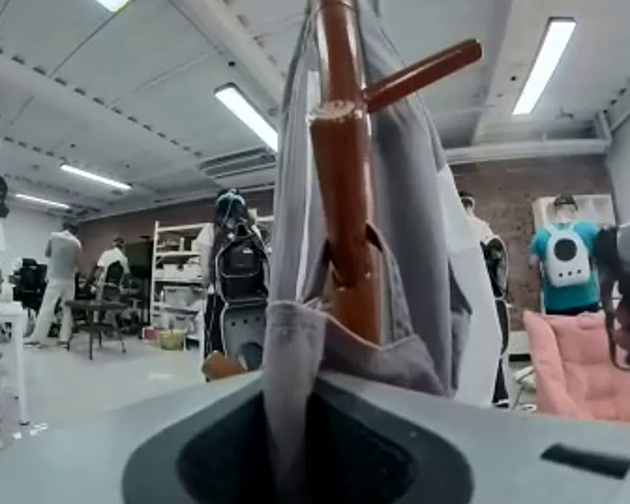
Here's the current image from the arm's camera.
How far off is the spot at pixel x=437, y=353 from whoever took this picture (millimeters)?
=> 197
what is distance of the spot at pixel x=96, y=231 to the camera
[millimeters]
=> 4942
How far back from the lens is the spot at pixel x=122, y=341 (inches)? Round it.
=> 132
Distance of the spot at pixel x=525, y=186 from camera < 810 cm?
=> Yep
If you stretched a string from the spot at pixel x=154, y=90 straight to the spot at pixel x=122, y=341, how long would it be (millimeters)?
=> 3263
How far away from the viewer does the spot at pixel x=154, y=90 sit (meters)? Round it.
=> 2.34
